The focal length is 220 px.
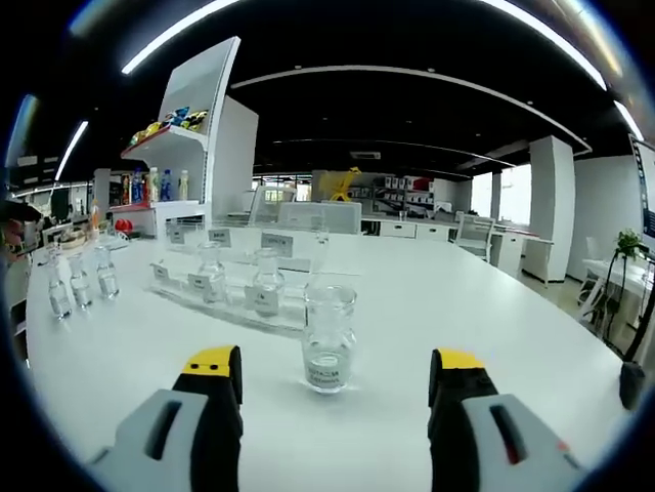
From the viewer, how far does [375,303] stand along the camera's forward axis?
1.145 ft

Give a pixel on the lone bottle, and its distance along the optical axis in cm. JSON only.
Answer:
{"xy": [329, 352], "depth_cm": 15.3}

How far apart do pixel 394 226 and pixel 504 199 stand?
3895 mm

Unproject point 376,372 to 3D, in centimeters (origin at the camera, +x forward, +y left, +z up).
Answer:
(19.0, -4.0, -12.7)

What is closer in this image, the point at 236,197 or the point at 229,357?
the point at 229,357

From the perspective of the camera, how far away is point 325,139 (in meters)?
4.77

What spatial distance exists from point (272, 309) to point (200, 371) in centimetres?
19.3

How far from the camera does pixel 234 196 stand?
3.06m

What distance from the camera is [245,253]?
0.30 meters

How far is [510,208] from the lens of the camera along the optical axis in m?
3.75

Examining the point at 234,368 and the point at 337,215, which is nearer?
the point at 234,368

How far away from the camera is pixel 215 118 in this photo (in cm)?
95.6

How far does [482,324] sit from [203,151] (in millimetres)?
1366

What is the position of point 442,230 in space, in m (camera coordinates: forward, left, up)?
(2.242, -1.203, 0.192)

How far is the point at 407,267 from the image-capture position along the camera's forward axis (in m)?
0.57

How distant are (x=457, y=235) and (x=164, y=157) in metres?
2.85

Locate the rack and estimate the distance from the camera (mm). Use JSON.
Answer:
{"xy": [220, 292], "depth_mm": 277}

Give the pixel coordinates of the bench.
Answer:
(532, 338)

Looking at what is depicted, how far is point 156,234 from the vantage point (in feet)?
2.42

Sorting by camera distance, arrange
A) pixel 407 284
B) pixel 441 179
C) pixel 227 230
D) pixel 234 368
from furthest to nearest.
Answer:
pixel 441 179, pixel 407 284, pixel 227 230, pixel 234 368
